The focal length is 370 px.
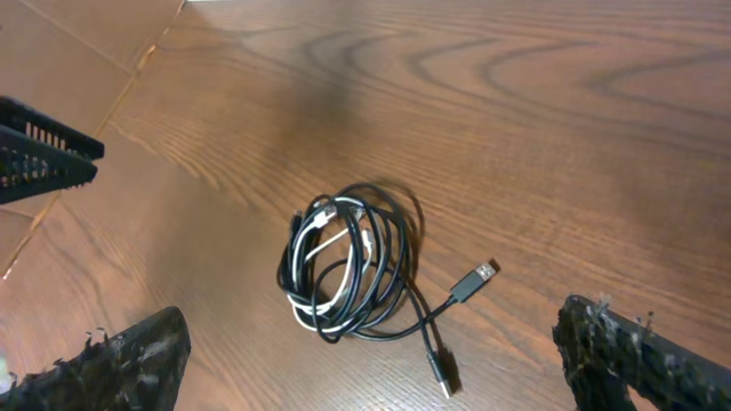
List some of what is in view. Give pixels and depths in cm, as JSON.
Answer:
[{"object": "flat metal-tipped plug", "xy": [486, 272], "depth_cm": 30.7}]

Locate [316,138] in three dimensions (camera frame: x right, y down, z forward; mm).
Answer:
(-57, -83, 473)

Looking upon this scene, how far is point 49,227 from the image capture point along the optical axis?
774 millimetres

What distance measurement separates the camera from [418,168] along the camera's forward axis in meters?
0.383

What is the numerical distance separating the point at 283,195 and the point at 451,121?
22.0cm

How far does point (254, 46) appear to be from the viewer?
634 millimetres

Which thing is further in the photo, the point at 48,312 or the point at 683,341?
the point at 48,312

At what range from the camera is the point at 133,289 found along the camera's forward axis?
549 millimetres

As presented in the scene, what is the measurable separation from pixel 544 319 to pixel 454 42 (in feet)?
1.009

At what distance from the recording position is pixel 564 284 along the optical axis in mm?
281

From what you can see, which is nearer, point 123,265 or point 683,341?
point 683,341

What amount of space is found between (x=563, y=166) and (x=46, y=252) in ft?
3.014

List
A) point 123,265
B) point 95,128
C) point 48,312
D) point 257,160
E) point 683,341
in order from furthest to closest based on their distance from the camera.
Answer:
point 95,128 > point 48,312 > point 123,265 > point 257,160 > point 683,341

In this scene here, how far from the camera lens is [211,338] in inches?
17.14

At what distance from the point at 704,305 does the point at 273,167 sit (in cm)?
44.0

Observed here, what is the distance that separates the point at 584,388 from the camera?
0.273 feet

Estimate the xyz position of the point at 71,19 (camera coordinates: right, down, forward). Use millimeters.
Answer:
(-591, -374, 746)

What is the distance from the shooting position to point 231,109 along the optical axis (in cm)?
59.6
